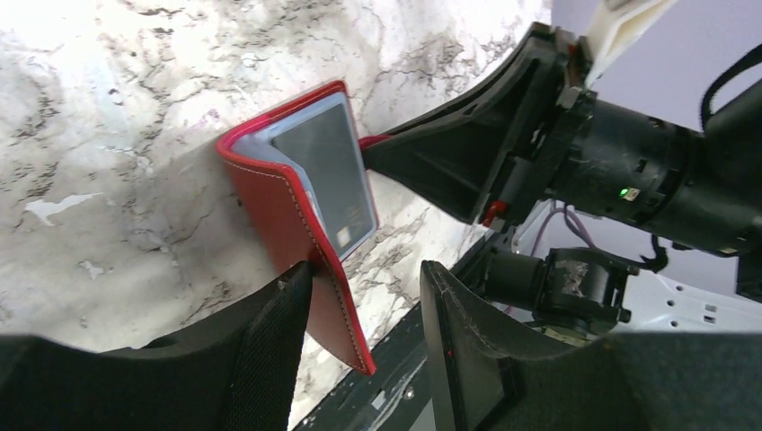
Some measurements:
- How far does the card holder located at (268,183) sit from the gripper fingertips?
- I'd put it at 4.9 cm.
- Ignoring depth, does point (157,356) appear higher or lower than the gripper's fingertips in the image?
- In the image, point (157,356) appears lower than the gripper's fingertips.
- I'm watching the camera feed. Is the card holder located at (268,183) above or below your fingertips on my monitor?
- The card holder located at (268,183) appears above the fingertips in the picture.
